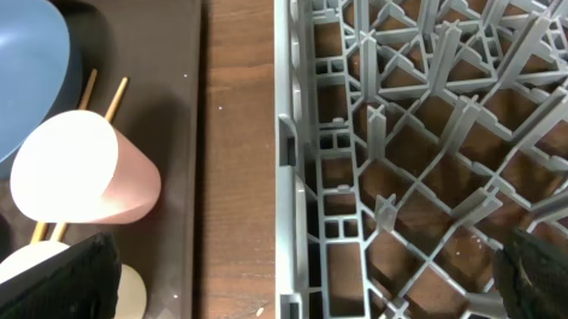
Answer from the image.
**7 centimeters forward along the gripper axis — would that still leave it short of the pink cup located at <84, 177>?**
yes

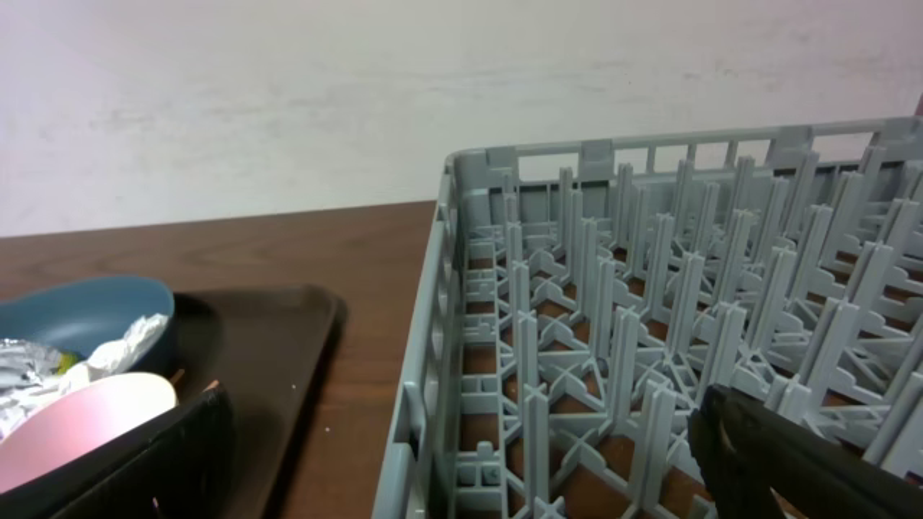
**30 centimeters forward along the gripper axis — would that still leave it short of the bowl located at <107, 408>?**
no

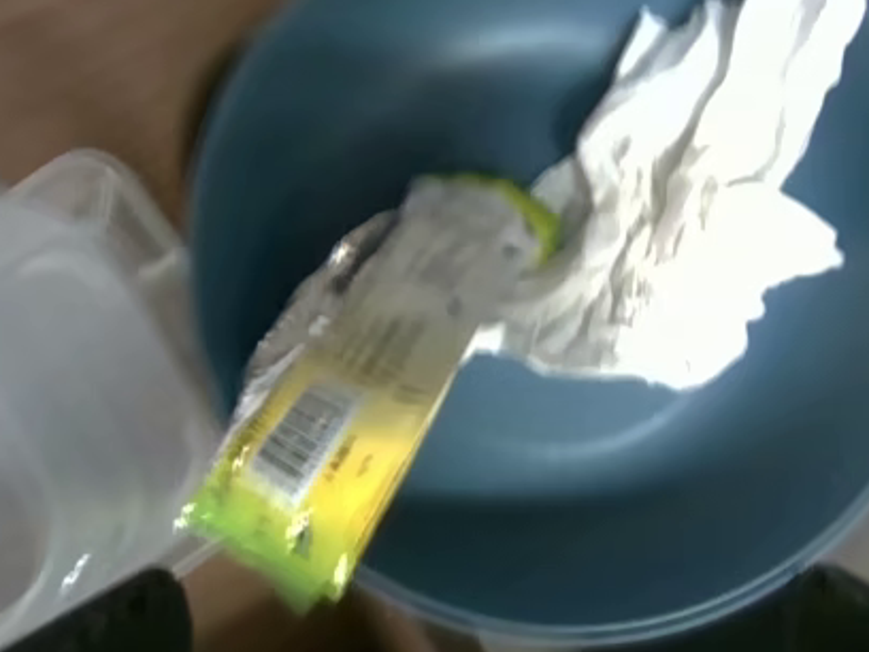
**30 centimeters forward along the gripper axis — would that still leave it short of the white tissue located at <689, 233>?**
no

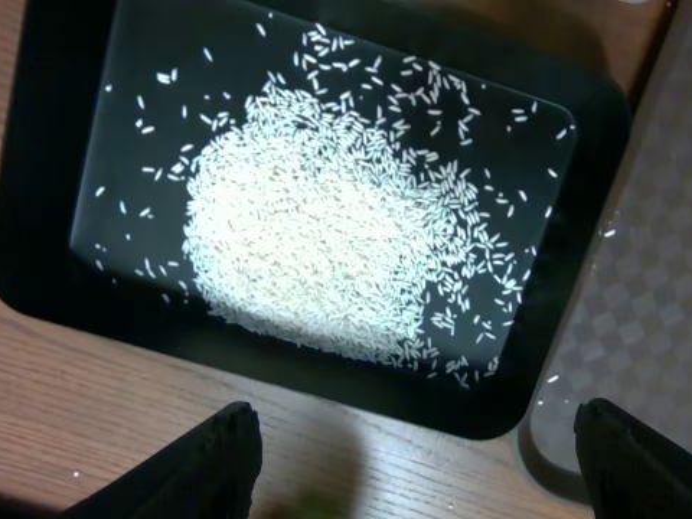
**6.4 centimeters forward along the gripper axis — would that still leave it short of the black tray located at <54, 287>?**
yes

